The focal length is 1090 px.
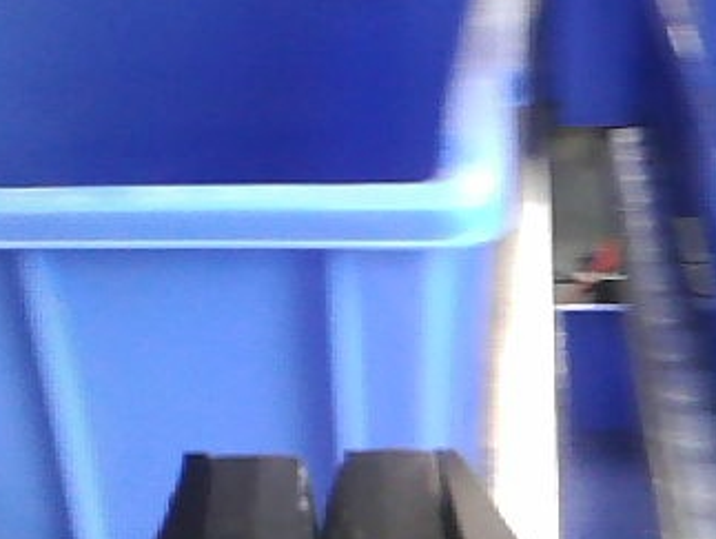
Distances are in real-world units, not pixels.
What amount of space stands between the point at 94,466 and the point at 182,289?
0.085m

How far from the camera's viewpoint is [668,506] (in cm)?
47.8

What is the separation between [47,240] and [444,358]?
0.129m

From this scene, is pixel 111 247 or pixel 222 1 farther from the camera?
pixel 222 1

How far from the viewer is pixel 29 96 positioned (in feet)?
2.134

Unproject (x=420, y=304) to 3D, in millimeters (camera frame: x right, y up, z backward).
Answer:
(19, -11, -338)

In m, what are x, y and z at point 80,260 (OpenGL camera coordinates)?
(-0.087, 0.003, -0.341)

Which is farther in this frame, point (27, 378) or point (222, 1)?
point (222, 1)

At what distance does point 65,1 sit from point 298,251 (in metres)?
0.365

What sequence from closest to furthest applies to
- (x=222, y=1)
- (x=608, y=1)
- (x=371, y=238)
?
(x=371, y=238), (x=222, y=1), (x=608, y=1)

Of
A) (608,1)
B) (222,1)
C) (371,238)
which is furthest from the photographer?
(608,1)

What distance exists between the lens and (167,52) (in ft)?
2.067

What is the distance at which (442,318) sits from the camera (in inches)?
13.49

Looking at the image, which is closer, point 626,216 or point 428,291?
point 428,291

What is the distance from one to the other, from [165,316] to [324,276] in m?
0.055

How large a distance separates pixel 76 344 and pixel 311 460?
8.8cm

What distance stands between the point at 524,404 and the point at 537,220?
0.301 meters

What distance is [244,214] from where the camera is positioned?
0.321 m

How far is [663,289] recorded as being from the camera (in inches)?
24.66

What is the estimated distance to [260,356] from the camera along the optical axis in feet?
1.162

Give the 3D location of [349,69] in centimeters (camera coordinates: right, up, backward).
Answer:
(-0.5, 11.4, -62.2)

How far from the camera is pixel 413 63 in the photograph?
61.6cm

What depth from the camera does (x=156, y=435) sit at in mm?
377
